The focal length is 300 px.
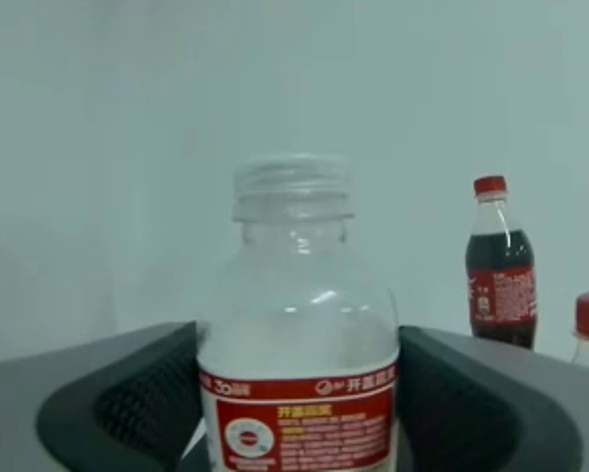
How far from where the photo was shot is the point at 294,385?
0.074m

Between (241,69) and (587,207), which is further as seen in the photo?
(241,69)

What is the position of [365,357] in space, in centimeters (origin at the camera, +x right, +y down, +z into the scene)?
(1.8, 3.2, 7.7)

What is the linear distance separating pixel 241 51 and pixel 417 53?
17.58 inches

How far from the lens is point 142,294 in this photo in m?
0.780

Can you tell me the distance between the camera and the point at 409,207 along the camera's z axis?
0.598 meters

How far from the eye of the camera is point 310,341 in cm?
7.6

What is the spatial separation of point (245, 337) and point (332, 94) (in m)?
0.663

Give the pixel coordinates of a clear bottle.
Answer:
[294,444]

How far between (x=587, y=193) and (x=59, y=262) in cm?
124.1

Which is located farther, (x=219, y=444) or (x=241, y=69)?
(x=241, y=69)

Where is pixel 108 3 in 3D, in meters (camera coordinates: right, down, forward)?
(-0.656, -0.765, 0.760)

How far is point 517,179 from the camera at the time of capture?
1.724 feet

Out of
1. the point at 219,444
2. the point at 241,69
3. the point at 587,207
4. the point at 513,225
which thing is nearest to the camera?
the point at 219,444

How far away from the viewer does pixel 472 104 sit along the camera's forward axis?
54.3cm

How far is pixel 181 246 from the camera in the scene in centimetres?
74.6

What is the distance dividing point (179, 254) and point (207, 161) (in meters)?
0.244

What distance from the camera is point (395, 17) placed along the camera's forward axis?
0.580 m
